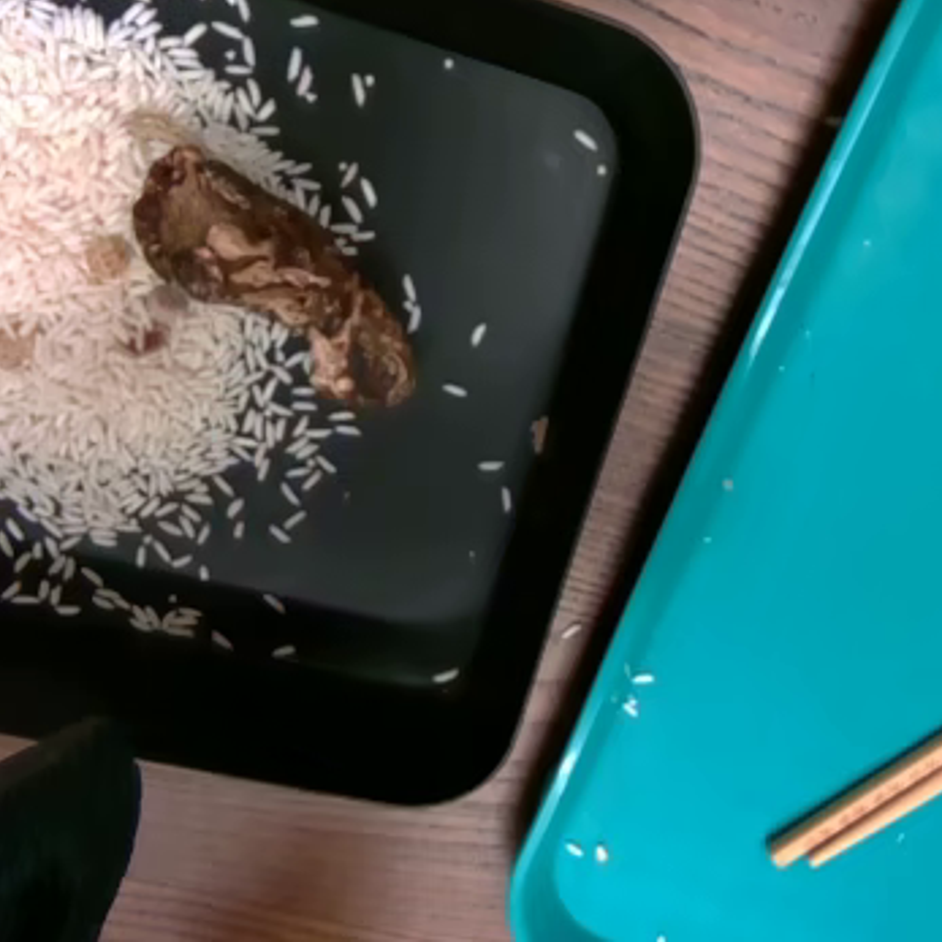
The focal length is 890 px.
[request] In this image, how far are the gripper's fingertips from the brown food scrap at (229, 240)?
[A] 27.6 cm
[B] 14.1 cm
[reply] [B]
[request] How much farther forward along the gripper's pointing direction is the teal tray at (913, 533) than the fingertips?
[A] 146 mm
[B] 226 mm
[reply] [A]
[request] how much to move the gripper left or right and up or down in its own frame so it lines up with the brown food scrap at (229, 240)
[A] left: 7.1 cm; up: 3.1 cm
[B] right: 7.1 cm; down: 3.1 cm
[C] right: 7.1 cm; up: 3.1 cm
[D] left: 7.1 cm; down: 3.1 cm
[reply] [A]
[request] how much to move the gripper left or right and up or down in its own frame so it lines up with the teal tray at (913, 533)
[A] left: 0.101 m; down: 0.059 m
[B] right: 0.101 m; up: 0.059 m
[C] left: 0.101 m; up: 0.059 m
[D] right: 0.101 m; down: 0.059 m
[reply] [D]
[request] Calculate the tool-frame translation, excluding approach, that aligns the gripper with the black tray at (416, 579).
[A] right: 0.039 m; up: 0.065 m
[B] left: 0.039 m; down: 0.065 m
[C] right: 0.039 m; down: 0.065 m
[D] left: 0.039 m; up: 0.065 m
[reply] [B]
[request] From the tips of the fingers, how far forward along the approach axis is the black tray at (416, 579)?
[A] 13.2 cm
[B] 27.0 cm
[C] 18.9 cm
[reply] [A]
